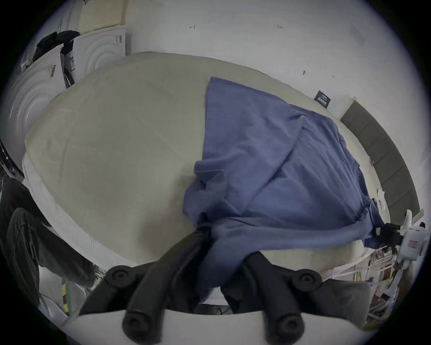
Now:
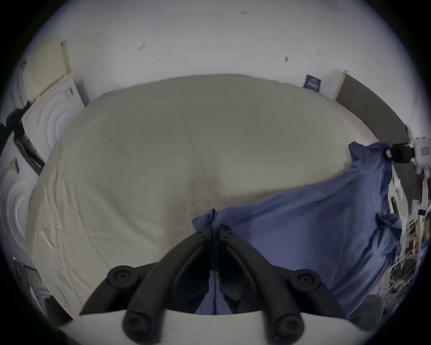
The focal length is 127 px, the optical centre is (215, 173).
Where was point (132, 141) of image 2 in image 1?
[178, 71]
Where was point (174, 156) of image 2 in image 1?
[206, 80]
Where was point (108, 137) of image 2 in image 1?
[157, 67]
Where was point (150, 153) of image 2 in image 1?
[190, 76]
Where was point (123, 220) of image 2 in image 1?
[163, 90]
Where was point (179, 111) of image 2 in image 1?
[212, 70]
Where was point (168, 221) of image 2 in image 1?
[195, 95]
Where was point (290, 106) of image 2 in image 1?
[291, 97]
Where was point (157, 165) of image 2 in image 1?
[195, 80]
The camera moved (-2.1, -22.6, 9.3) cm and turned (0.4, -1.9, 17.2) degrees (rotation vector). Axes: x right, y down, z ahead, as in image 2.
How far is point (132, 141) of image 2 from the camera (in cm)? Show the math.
In image 1: (178, 71)
Lens distortion: too large to triangulate
Depth by eye ~ 25.6 cm
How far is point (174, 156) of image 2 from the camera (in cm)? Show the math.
In image 1: (206, 80)
Lens distortion: too large to triangulate
Depth by eye ~ 23.1 cm
